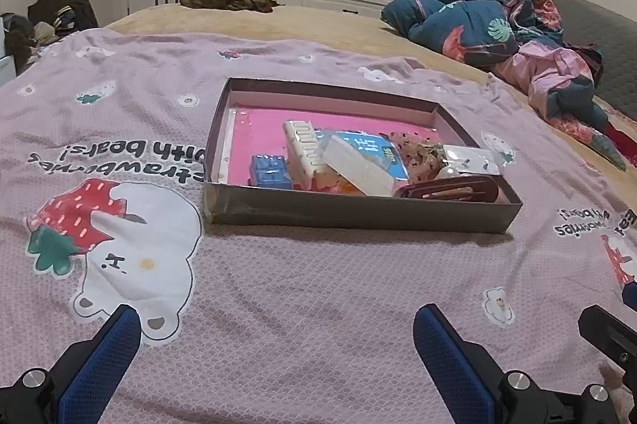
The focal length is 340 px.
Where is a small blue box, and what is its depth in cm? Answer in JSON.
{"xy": [268, 169], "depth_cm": 28.0}
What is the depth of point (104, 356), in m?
0.081
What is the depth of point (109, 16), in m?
2.562
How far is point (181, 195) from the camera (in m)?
0.282
